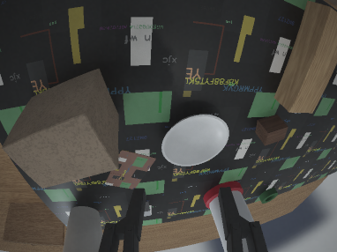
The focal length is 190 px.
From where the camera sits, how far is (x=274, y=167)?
1.219 ft

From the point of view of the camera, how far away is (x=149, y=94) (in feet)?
0.665

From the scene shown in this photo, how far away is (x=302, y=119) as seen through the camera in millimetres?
285

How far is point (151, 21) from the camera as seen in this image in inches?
6.03

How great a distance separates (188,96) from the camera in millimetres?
214

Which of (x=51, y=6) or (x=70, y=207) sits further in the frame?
(x=70, y=207)

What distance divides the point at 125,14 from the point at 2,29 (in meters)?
0.126

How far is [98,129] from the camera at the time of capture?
130mm

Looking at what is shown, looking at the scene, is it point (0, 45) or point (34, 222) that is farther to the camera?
point (34, 222)

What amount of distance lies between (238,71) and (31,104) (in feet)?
0.746

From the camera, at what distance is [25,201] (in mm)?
1652

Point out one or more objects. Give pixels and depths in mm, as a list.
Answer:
- box (66, 132): 117 mm
- bowl (195, 140): 257 mm
- block (271, 129): 241 mm
- card (130, 169): 274 mm
- cup (82, 236): 265 mm

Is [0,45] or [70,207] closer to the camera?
[0,45]

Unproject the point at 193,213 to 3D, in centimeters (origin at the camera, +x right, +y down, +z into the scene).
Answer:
(6.2, 22.1, 43.5)

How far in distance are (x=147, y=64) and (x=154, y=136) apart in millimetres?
98

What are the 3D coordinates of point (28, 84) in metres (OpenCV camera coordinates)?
(-0.149, -0.047, 0.160)

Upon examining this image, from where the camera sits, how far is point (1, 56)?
131 mm

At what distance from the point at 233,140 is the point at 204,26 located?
180 millimetres
